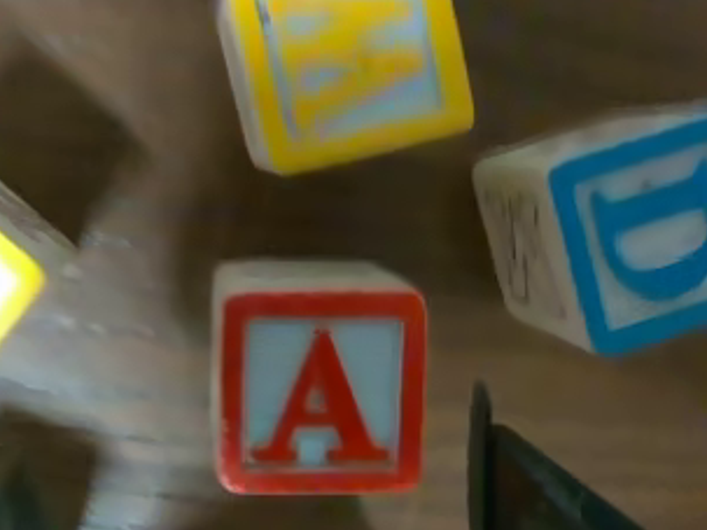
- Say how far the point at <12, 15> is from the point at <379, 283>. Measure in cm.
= 7.8
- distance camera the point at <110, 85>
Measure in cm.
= 12.7
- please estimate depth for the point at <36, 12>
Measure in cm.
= 12.2
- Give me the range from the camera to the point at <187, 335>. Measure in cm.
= 13.6
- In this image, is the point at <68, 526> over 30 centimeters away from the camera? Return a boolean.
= False
